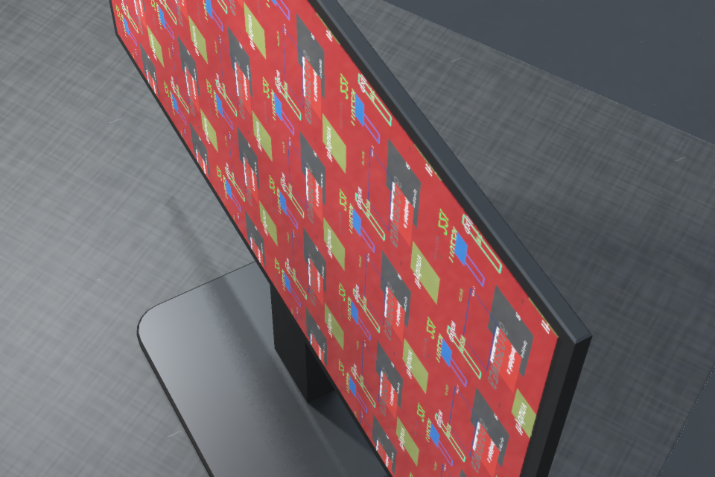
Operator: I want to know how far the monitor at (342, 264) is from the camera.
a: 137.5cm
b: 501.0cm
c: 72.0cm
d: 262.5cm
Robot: c: 72.0cm
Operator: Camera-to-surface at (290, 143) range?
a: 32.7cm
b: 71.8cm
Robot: b: 71.8cm
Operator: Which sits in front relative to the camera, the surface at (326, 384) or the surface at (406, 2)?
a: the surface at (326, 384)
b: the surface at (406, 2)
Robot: a: the surface at (326, 384)
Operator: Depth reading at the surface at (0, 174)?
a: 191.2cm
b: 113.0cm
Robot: b: 113.0cm
